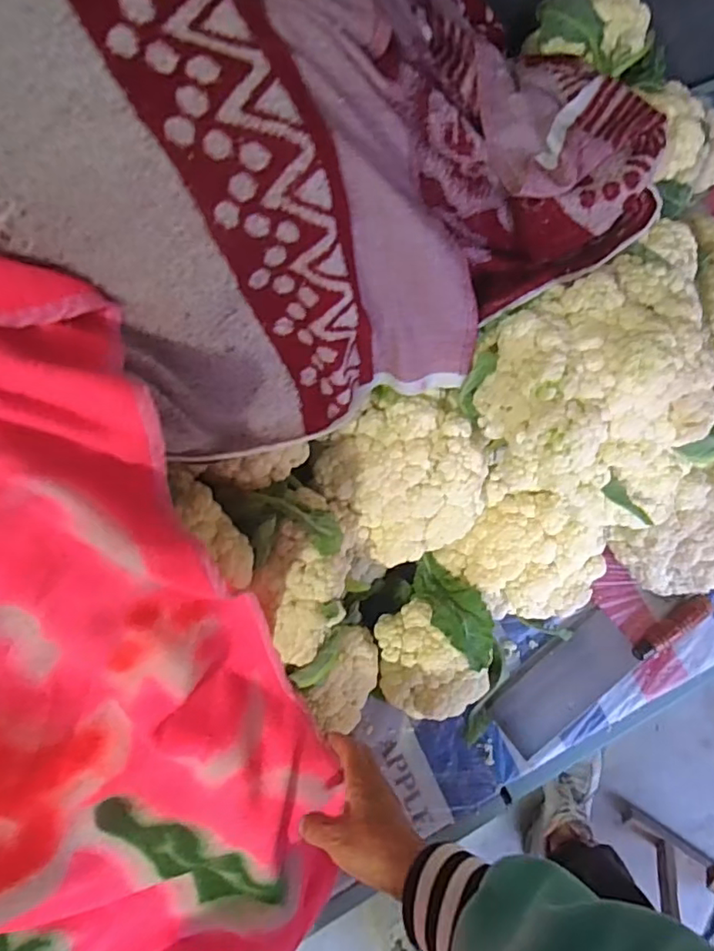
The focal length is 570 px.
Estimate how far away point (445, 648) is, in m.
0.593
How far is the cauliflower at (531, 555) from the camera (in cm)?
64.1
